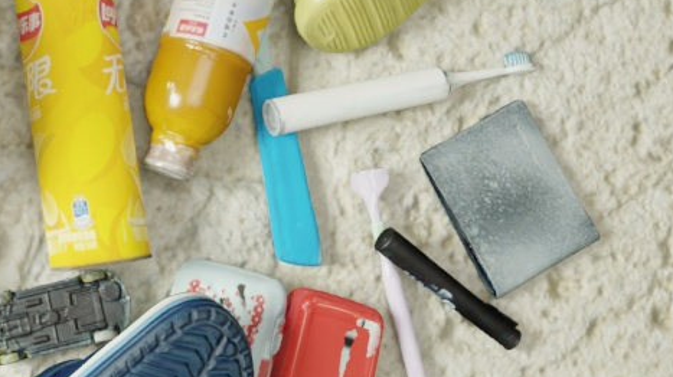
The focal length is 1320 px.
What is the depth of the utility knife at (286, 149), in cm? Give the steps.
Opposite edges: (261, 32), (300, 265)
Actual span parallel to the image plane ≈ 16.9 cm
Span in the image = √((300 - 261)² + (265 - 32)²) = 236 px
Distance = focal length × actual span / span in the image = 1320 × 16.9 / 236 = 94.5 cm
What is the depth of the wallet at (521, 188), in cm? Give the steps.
Opposite edges: (469, 126), (550, 267)
Actual span parallel to the image plane ≈ 12.0 cm
Span in the image = √((550 - 469)² + (267 - 126)²) = 163 px
Distance = focal length × actual span / span in the image = 1320 × 12.0 / 163 = 97.2 cm
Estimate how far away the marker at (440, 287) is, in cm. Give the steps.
Opposite edges: (378, 235), (519, 342)
Actual span parallel to the image plane ≈ 12.6 cm
Span in the image = √((519 - 378)² + (342 - 235)²) = 177 px
Distance = focal length × actual span / span in the image = 1320 × 12.6 / 177 = 94.0 cm
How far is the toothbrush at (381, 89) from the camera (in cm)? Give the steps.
Opposite edges: (263, 118), (532, 62)
Actual span parallel to the image plane ≈ 20.0 cm
Span in the image = √((532 - 263)² + (118 - 62)²) = 275 px
Distance = focal length × actual span / span in the image = 1320 × 20.0 / 275 = 96.0 cm
